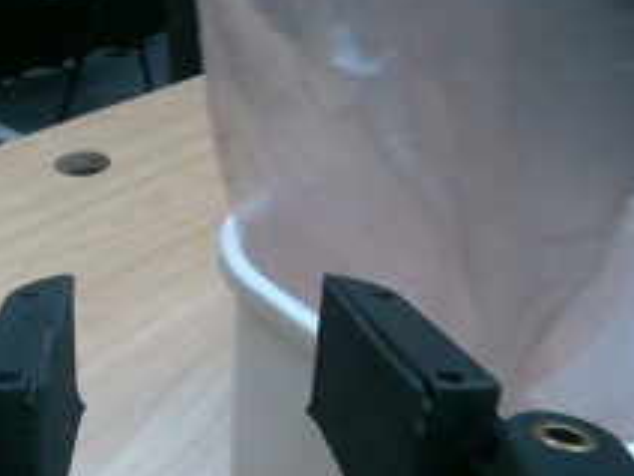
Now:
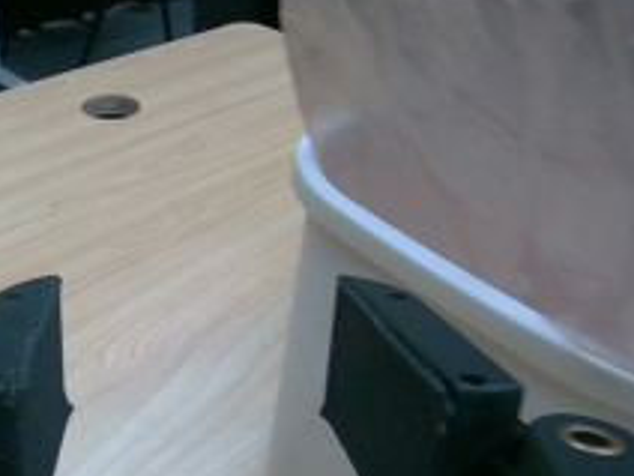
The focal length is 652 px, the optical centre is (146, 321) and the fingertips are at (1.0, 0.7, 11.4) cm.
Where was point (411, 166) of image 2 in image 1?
[318, 251]
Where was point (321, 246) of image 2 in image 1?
[250, 322]
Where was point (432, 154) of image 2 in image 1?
[333, 241]
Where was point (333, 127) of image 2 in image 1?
[253, 205]
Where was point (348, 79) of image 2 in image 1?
[260, 158]
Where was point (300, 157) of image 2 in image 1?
[225, 237]
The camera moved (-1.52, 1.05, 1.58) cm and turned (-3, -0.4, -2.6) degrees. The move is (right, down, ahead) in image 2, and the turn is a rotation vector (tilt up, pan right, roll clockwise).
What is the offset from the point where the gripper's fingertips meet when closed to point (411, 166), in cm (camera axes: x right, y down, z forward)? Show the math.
Match in image 1: (318, 251)
Lens distortion: small
With the camera's turn undone = (318, 251) rotated by (3, 0.4, 2.6) degrees = (328, 224)
Disparity in x = 328 - 411 = -83 px
Pixels from centre = 328 - 146 = 182 px
Depth = (focal length * move right - pixels from centre * move ahead) / disparity = (652 * (-1.52) - 182 * 1.58) / (-83) = (-991.04 - 287.56) / (-83) = -1278.6 / (-83) = 15.4 cm
Right of the camera = (x - centre x) * depth / focal length = (411 - 146) * 15.4 / 652 = 6.3 cm
Down from the camera = (y - centre y) * depth / focal length = (166 - 321) * 15.4 / 652 = -3.7 cm
Offset = (right, down, depth) - fingertips = (6.3, -3.7, 15.4) - (1.0, 0.7, 11.4) = (5.3, -4.4, 4.0) cm
Between the fingers? no
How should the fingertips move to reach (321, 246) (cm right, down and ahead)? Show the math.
Match in image 1: (250, 322)
Lens distortion: small
With the camera's turn undone = (250, 322) rotated by (3, 0.4, 2.6) degrees = (255, 293)
Disparity in x = 255 - 321 = -66 px
Pixels from centre = 255 - 146 = 109 px
Depth = (focal length * move right - pixels from centre * move ahead) / disparity = (652 * (-1.52) - 109 * 1.58) / (-66) = (-991.04 - 172.22) / (-66) = -1163.26 / (-66) = 17.6 cm
Right of the camera = (x - centre x) * depth / focal length = (321 - 146) * 17.6 / 652 = 4.7 cm
Down from the camera = (y - centre y) * depth / focal length = (246 - 321) * 17.6 / 652 = -2.0 cm
Offset = (right, down, depth) - fingertips = (4.7, -2.0, 17.6) - (1.0, 0.7, 11.4) = (3.7, -2.7, 6.2) cm
Between the fingers? no
